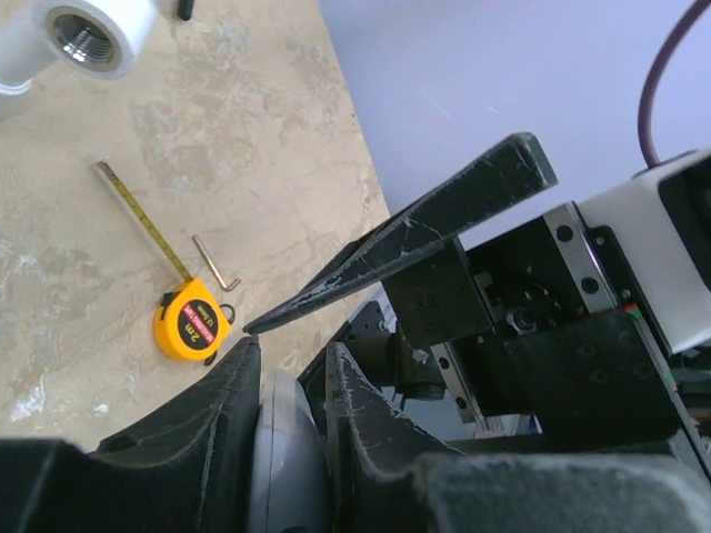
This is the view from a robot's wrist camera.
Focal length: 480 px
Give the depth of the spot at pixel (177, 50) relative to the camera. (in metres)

I'd say 0.421 m.

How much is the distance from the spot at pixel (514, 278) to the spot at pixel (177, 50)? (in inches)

~14.8 in

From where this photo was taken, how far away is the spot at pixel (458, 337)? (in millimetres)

I'd say 211 mm.

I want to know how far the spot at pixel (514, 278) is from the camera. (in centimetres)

Maybe 19.9 cm.

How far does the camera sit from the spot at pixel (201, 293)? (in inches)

It's roughly 14.8 in from the lens.

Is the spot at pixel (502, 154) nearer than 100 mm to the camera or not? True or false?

false

